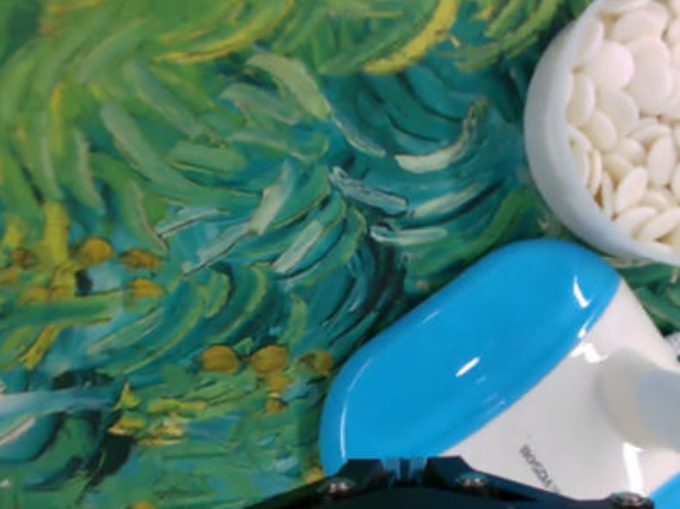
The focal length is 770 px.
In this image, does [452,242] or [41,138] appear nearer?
[41,138]

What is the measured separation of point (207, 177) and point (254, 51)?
57 millimetres

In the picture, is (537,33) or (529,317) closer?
(529,317)

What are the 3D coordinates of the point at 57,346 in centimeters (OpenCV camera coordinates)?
(-11.2, 3.7, 31.9)

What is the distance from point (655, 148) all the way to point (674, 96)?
2.3cm

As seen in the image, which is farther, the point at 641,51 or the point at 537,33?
the point at 537,33

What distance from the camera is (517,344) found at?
12.79 inches

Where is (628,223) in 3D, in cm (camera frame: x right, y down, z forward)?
(12.1, -1.3, 31.6)

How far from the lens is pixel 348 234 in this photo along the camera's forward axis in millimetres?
338

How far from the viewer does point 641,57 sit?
318mm

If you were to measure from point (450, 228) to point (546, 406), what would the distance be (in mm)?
88

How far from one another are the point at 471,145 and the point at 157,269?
147 millimetres

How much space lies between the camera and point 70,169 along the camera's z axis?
32.2cm

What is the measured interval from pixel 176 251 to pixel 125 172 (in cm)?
3.7

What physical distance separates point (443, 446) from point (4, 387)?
0.581ft

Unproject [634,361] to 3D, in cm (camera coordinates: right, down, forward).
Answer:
(12.5, 4.6, 31.8)

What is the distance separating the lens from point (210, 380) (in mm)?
329

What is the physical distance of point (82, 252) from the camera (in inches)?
12.68

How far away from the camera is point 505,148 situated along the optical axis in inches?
13.73

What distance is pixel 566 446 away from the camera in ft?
1.06

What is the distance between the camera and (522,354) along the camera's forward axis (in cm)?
32.4
